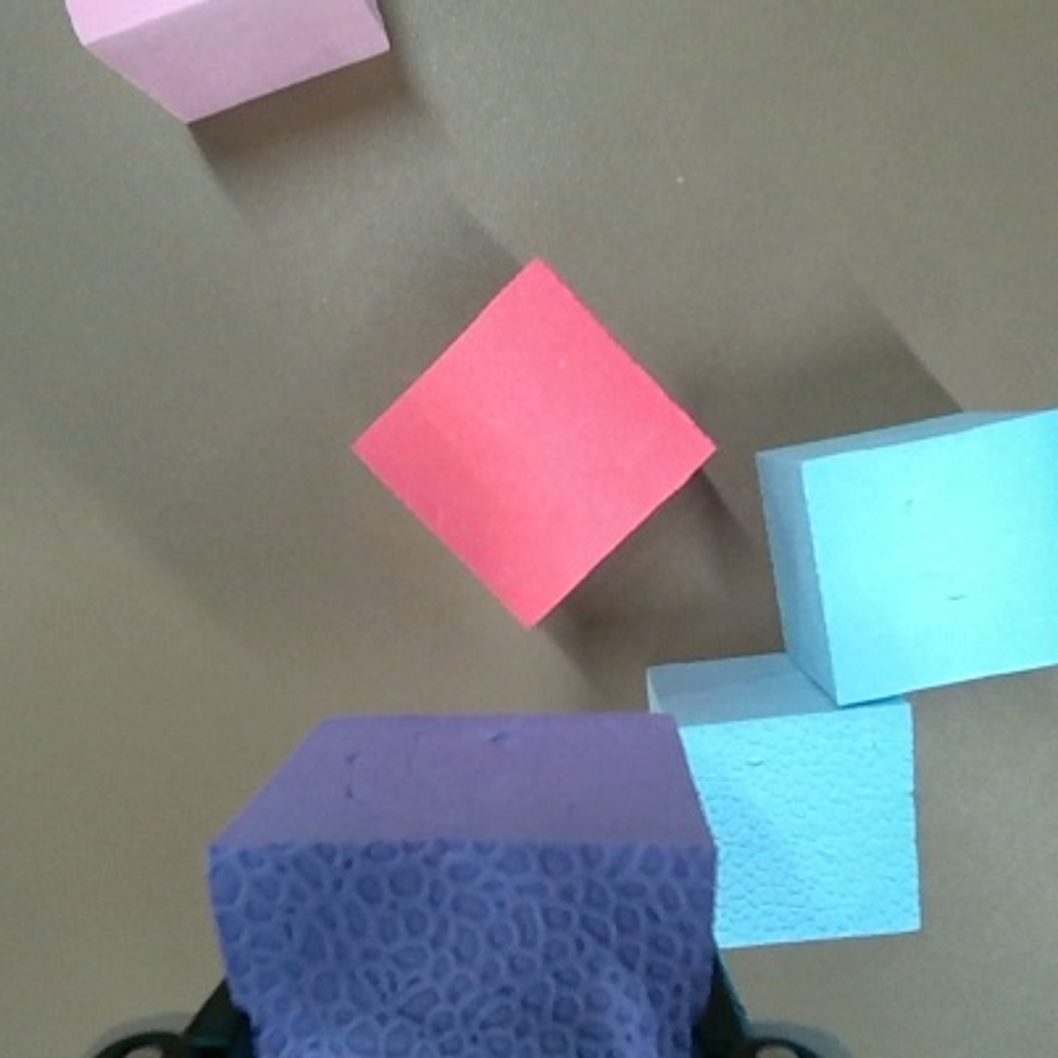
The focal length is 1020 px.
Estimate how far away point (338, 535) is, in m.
0.30
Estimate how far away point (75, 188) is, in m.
0.28
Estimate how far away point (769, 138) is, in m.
0.28
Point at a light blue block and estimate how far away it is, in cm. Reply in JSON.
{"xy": [925, 559], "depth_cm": 23.8}
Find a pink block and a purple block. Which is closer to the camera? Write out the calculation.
Pink block: at (532, 446), depth ≈ 23.6 cm
Purple block: at (464, 906), depth ≈ 12.4 cm
Depths: 12.4 < 23.6
Closer to the camera: purple block
